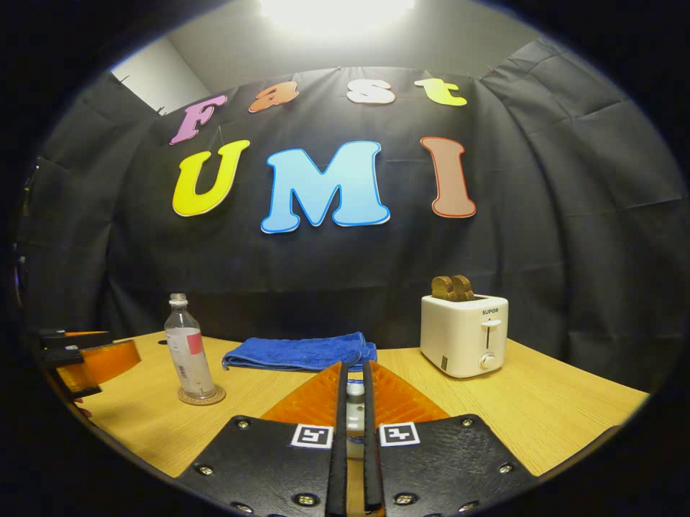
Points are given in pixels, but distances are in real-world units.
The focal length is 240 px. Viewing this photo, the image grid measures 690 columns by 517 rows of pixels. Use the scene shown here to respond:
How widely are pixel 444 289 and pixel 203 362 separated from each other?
45.9 centimetres

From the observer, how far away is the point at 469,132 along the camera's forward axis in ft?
1.978

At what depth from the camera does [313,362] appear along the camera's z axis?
43.5 cm

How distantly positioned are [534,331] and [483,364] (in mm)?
346

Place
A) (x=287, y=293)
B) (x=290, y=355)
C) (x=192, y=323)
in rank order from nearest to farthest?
(x=192, y=323)
(x=290, y=355)
(x=287, y=293)

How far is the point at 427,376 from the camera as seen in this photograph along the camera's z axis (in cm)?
36.2

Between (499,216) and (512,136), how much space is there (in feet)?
1.275

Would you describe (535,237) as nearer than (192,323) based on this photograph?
No

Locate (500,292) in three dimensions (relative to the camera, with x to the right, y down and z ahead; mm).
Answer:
(442, 108, 540)

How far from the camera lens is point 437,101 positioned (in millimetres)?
621

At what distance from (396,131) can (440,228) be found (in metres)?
0.384

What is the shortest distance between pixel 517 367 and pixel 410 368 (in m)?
0.229

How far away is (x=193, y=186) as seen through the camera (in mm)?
622

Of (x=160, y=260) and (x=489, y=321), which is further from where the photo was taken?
(x=160, y=260)

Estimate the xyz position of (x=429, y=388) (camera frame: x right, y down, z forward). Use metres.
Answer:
(0.143, 0.252, 0.316)

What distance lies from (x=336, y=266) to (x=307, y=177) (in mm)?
295

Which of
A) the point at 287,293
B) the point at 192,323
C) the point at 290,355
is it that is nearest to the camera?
the point at 192,323

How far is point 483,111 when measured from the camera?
23.87 inches

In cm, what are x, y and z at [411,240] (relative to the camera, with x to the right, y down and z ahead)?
(16.9, -5.2, 56.7)

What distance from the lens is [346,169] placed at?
601mm

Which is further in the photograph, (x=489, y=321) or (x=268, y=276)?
(x=268, y=276)

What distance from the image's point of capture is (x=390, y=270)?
1.842 ft

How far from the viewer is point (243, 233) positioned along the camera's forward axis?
1.956ft
